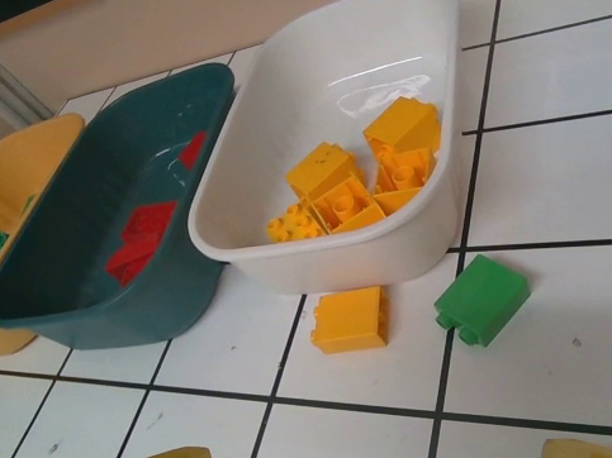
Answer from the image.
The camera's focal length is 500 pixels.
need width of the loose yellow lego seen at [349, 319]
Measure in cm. Approximately 4.2 cm.
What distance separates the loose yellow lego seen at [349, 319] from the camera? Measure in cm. Looks like 27.8 cm.
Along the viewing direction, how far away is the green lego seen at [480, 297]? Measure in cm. The depth is 25.4 cm.
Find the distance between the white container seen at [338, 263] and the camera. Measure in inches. Maybe 10.5 in.
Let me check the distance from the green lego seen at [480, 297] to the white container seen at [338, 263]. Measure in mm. It comes to 76 mm.
